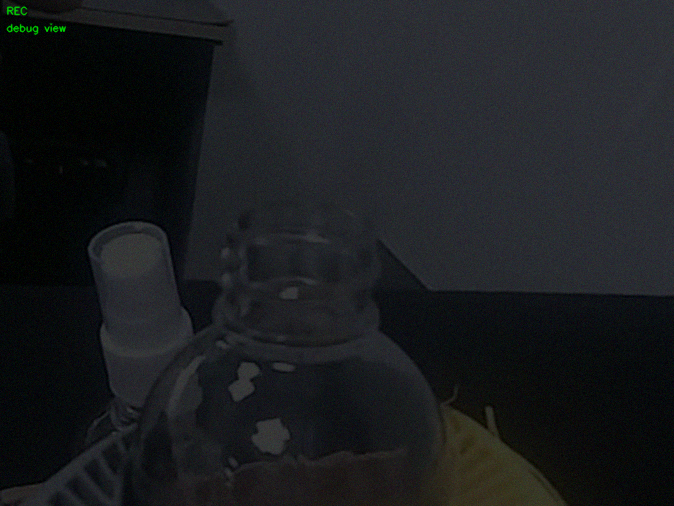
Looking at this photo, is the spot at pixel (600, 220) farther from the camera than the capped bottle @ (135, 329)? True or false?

True

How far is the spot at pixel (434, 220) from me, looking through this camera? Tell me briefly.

I'd say 129 centimetres.

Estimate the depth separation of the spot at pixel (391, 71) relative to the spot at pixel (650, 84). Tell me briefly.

The spot at pixel (391, 71) sits 53 centimetres further back.

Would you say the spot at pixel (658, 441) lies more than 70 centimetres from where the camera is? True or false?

False

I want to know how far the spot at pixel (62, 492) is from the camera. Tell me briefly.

Depth: 10 centimetres.

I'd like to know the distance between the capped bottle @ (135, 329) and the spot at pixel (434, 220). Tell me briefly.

About 112 centimetres, straight-line.

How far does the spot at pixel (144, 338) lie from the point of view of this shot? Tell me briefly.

It's about 18 centimetres away.

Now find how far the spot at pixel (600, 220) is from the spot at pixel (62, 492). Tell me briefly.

Close to 93 centimetres.

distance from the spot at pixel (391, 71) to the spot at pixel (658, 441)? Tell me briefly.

Approximately 106 centimetres.

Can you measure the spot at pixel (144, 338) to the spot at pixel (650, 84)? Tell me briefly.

Around 83 centimetres, point to point.

